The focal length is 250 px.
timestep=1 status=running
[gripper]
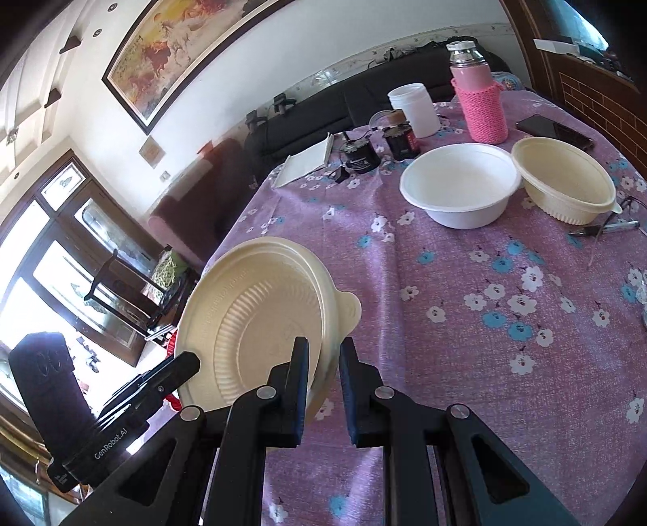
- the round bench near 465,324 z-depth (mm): 191
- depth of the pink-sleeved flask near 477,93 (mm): 241
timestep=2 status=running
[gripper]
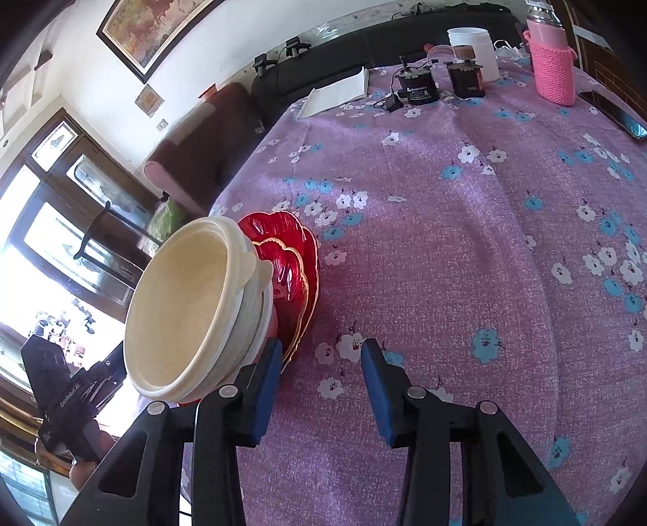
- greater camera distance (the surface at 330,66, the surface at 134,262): surface at 134,262
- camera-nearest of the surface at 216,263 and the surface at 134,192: surface at 216,263
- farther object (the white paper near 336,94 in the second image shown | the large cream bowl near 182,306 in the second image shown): white paper
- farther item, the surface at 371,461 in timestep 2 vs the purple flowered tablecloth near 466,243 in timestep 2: purple flowered tablecloth near 466,243 in timestep 2
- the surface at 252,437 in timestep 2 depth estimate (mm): 62
